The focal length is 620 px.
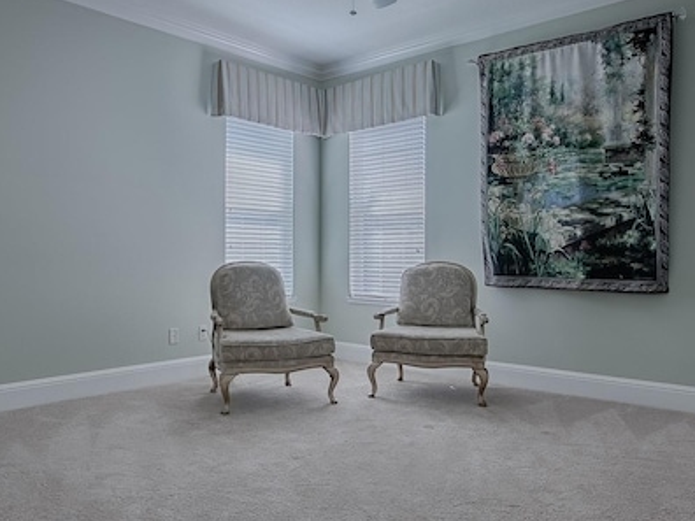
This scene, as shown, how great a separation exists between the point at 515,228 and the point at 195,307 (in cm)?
266

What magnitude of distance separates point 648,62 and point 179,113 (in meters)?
3.46

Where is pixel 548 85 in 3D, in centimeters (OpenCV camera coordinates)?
(149, -131, 475)

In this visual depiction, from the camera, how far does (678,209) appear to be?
4.27 metres

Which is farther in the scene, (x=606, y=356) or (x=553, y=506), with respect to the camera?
(x=606, y=356)

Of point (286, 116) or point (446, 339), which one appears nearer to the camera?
point (446, 339)

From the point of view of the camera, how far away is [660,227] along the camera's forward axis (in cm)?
428

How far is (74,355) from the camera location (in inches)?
168

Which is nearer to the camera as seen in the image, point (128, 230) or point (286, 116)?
point (128, 230)

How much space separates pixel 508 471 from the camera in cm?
295

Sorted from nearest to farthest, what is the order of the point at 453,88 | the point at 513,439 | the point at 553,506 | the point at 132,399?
the point at 553,506
the point at 513,439
the point at 132,399
the point at 453,88

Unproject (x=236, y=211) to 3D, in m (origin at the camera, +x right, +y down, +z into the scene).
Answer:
(-1.01, -0.44, 5.51)

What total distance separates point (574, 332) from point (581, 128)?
4.86 ft

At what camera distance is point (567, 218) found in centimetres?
464

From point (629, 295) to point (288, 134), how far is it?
10.9 feet

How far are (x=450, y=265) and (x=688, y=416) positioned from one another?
1890 mm

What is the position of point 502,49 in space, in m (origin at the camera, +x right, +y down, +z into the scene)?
(1.22, -1.67, 5.04)

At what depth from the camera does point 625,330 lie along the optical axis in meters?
4.47

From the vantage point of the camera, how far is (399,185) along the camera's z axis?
5751 mm

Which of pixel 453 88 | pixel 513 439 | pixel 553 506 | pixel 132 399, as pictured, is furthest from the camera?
pixel 453 88

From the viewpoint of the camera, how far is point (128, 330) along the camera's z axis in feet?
15.1

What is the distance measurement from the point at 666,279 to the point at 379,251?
7.98 ft

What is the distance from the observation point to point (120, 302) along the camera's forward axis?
455 cm
